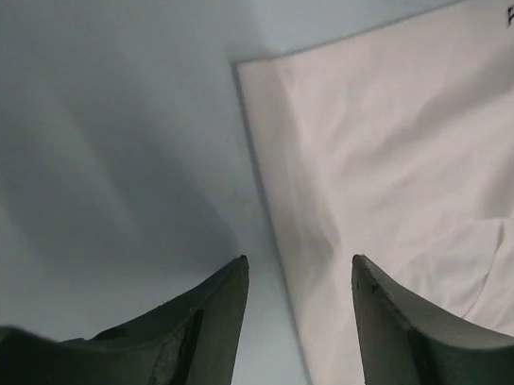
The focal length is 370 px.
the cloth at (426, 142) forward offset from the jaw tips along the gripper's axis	5.6 centimeters
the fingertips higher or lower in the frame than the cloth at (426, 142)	lower
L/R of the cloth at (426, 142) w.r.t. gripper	right
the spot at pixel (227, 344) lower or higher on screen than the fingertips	lower
